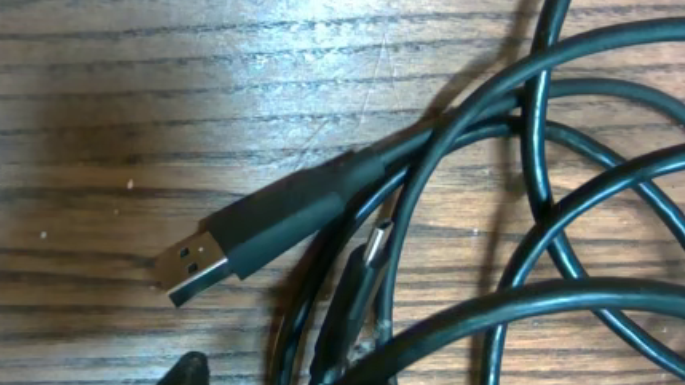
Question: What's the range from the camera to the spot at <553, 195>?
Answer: 12.1 cm

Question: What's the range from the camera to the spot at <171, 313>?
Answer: 10.9 cm

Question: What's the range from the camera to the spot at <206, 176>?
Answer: 10.7 cm

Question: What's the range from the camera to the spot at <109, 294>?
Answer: 10.4 cm

